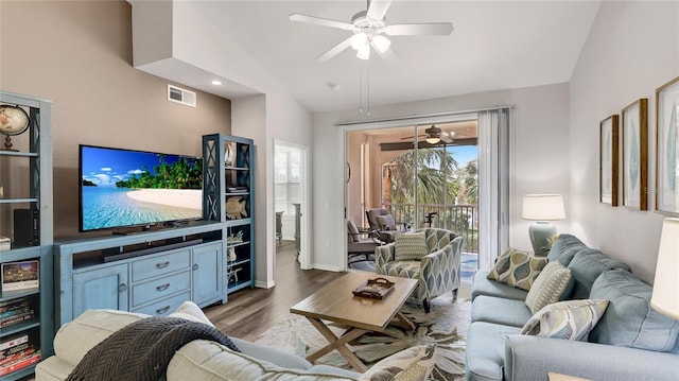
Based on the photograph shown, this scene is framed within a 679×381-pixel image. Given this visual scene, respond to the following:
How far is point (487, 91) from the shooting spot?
4.21 meters

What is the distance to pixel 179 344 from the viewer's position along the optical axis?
899 mm

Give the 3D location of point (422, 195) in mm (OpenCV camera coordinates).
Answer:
(1266, 81, 4918)

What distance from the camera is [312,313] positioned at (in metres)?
2.33

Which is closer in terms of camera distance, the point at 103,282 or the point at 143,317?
the point at 143,317

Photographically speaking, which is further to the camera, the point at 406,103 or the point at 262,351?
the point at 406,103

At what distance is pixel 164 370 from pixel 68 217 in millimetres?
2873

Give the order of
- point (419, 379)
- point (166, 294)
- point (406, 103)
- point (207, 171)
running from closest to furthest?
point (419, 379) → point (166, 294) → point (207, 171) → point (406, 103)

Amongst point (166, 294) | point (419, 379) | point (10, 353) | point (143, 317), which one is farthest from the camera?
point (166, 294)

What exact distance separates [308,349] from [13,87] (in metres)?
3.15

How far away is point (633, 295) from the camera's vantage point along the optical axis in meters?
1.50

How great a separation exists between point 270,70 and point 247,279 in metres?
2.80

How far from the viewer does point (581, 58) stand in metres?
3.32

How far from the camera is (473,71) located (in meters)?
3.86

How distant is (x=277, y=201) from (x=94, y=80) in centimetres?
501

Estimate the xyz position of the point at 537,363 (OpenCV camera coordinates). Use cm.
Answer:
(87, 76, 143)

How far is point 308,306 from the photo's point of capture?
2.45 meters

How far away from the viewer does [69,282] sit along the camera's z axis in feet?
8.00

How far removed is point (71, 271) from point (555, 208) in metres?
4.48

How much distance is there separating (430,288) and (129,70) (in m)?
3.83

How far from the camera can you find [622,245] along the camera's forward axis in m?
2.30

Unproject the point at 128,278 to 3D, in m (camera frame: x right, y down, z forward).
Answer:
(-1.84, 0.77, 2.82)

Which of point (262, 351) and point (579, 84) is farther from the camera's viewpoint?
point (579, 84)
